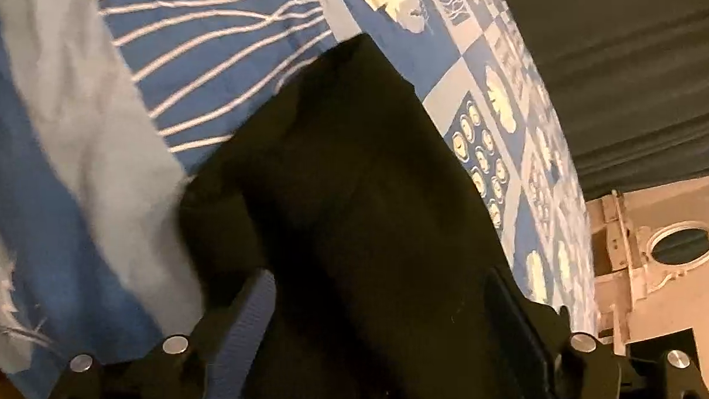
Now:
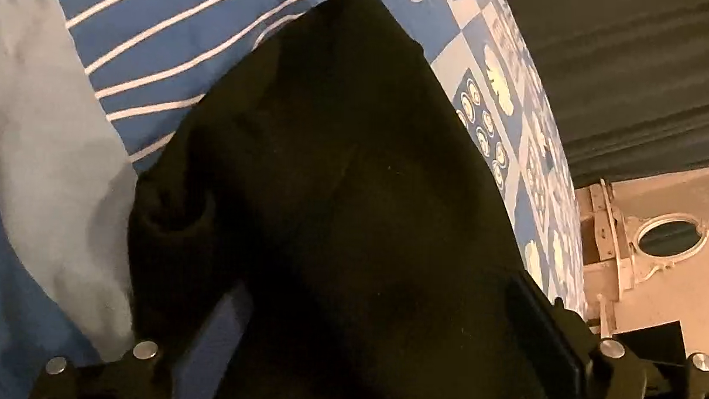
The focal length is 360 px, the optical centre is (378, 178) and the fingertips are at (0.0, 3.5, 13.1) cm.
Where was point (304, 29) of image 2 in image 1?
[316, 75]
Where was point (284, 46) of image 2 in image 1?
[301, 92]
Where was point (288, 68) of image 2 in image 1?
[306, 109]
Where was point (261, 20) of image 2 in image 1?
[281, 67]
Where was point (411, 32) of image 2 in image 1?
[407, 71]
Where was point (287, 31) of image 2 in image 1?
[303, 77]
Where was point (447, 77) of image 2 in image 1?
[446, 103]
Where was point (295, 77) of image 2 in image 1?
[312, 115]
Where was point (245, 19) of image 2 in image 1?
[268, 67]
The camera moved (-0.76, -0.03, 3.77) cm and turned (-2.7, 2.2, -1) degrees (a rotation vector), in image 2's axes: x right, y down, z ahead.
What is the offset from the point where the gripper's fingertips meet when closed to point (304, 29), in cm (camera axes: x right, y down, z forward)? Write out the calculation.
In image 1: (316, 75)
Lens distortion: too large to triangulate
Estimated depth ≈ 15.3 cm
Right of the camera ≈ -3.4 cm
Down from the camera ≈ -6.8 cm
Offset = (right, down, depth) - fingertips = (-3.4, -6.8, 15.3) - (0.0, 3.5, 13.1) = (-3.4, -10.3, 2.2) cm
Is that point where the fingertips would close? no
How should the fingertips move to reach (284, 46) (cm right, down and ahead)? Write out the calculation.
In image 1: (301, 92)
Lens distortion: too large to triangulate
Estimated depth ≈ 14.2 cm
Right of the camera ≈ -4.0 cm
Down from the camera ≈ -5.6 cm
Offset = (right, down, depth) - fingertips = (-4.0, -5.6, 14.2) - (0.0, 3.5, 13.1) = (-4.0, -9.1, 1.1) cm
Is that point where the fingertips would close? no
